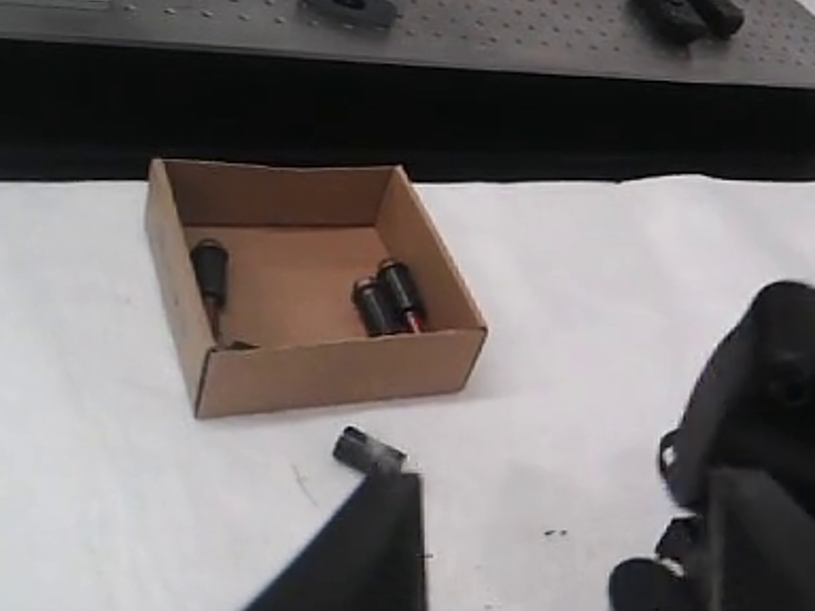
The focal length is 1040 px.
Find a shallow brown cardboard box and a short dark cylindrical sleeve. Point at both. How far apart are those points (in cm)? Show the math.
Shallow brown cardboard box: at (330, 370), depth ≈ 53.1 cm
Short dark cylindrical sleeve: at (366, 452), depth ≈ 52.6 cm
Gap in the image plane ≈ 4.5 cm
Depth gap = 53.1 - 52.6 = 0.5 cm
Distance = sqrt(gap in the image plane^2 + depth gap^2) = sqrt(4.5^2 + 0.5^2) = 4.5 cm
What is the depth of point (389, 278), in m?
0.621
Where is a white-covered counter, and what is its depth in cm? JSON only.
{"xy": [45, 503], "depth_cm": 46.1}
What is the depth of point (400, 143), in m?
0.799
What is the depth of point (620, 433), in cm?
61.4
